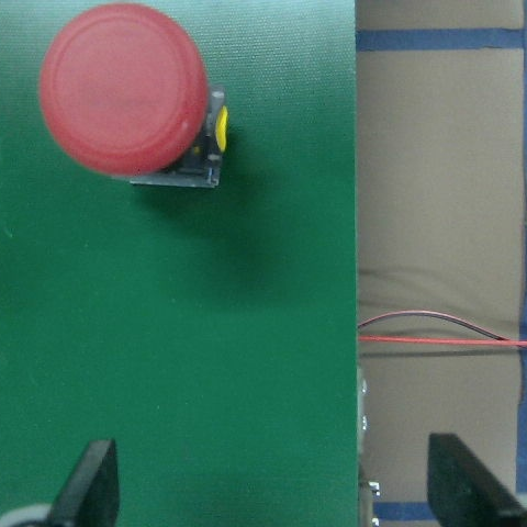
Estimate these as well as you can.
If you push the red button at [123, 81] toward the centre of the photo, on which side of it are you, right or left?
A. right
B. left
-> B
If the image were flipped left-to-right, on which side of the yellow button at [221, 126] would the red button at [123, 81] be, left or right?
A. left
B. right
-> B
